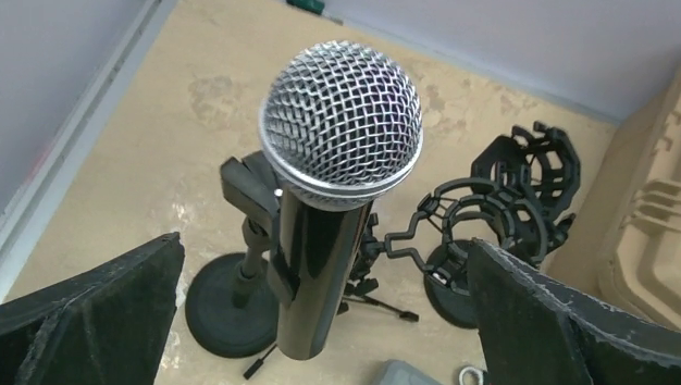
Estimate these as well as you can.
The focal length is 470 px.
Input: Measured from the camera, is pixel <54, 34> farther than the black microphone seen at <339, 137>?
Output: yes
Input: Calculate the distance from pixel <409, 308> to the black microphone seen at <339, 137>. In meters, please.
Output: 0.460 m
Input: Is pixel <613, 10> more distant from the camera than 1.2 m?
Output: no
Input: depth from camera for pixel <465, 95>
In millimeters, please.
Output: 712 mm
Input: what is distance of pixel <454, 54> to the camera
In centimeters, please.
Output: 74.8 cm
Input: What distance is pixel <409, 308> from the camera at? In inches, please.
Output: 21.9 in
